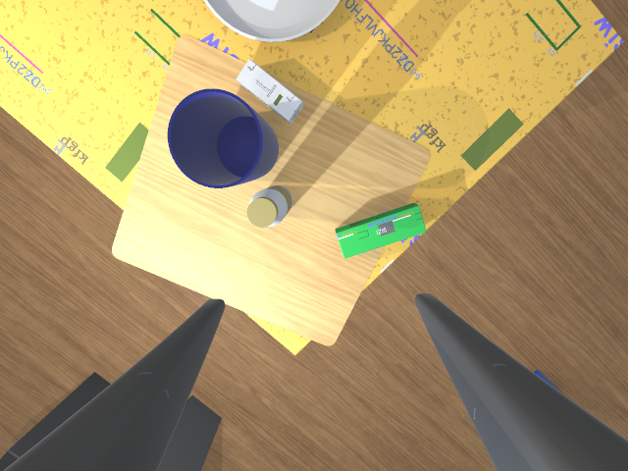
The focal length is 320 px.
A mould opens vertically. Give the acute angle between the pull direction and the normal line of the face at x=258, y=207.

around 0 deg

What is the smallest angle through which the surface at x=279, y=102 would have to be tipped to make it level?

around 0 deg

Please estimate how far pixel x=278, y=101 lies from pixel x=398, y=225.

around 8.4 inches

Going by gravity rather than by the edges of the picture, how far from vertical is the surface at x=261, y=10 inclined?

around 90 deg

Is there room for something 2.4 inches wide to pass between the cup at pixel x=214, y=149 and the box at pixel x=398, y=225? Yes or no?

yes

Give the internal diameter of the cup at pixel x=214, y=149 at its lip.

around 3.3 inches

